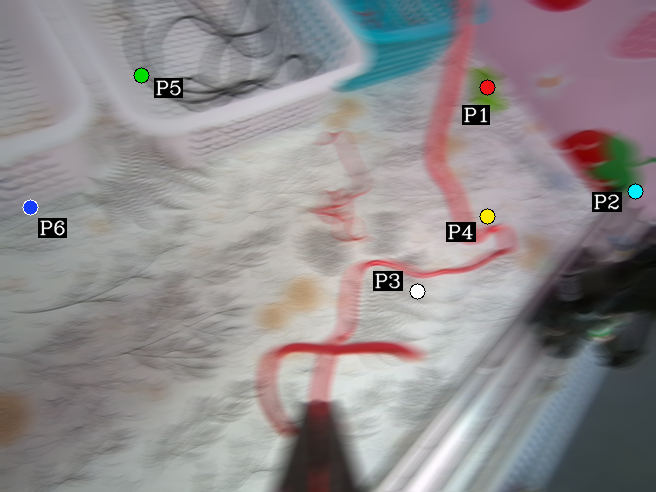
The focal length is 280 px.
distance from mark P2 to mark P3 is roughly 53.2 cm
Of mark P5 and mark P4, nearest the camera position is mark P5.
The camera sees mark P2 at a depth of 54.1 cm.
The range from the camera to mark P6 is 23.9 cm.
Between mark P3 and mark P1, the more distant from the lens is mark P1.
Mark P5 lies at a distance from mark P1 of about 54.9 cm.
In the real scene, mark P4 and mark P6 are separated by 53.8 cm, point to point.
